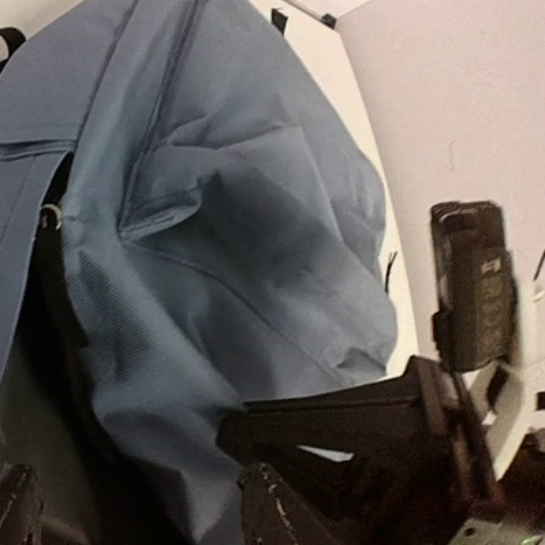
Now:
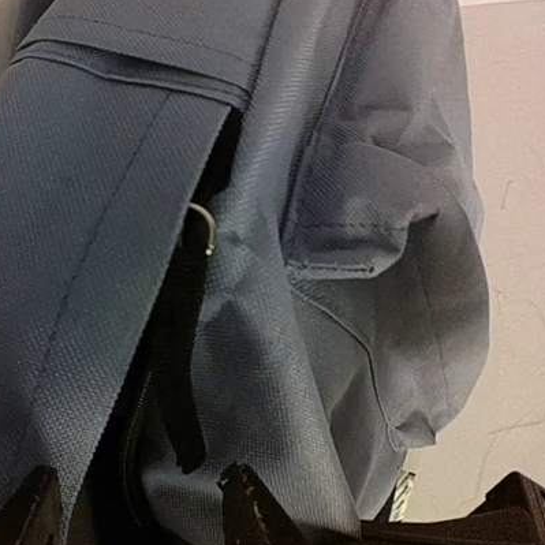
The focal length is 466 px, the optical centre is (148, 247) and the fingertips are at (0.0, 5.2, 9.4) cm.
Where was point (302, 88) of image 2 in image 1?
[116, 127]
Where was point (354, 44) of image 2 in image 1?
[169, 85]
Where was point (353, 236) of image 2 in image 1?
[162, 204]
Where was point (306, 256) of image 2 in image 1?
[134, 223]
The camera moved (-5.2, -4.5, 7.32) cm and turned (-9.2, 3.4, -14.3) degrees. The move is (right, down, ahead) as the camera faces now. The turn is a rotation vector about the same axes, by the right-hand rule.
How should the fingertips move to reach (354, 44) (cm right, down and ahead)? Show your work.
Match in image 1: (169, 85)
Lens distortion: too large to triangulate
Depth by eye ≈ 14.2 cm
Right of the camera ≈ 7.2 cm
Down from the camera ≈ -7.1 cm
Offset = (right, down, depth) - fingertips = (7.2, -7.1, 14.2) - (0.0, 5.2, 9.4) = (7.2, -12.3, 4.8) cm
Would closing now pinch that exact spot? no
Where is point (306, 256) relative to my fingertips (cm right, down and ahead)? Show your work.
Match in image 1: (134, 223)
Lens distortion: small
Corrected for the turn = (134, 223) rotated by (9.2, -3.4, 14.3) degrees = (122, 141)
Shift in x = 122 - 306 = -184 px
Pixels from centre = 122 - 148 = -26 px
Depth = (focal length · move right - pixels from centre · move ahead) / shift = (466 · (-5.2) - (-26) · 7.32) / (-184) = (-2423.2 - (-190.32)) / (-184) = -2232.88 / (-184) = 12.1 cm
Right of the camera ≈ 4.3 cm
Down from the camera ≈ 0.2 cm
Offset = (right, down, depth) - fingertips = (4.3, 0.2, 12.1) - (0.0, 5.2, 9.4) = (4.3, -5.0, 2.7) cm
Would closing now pinch that exact spot? no
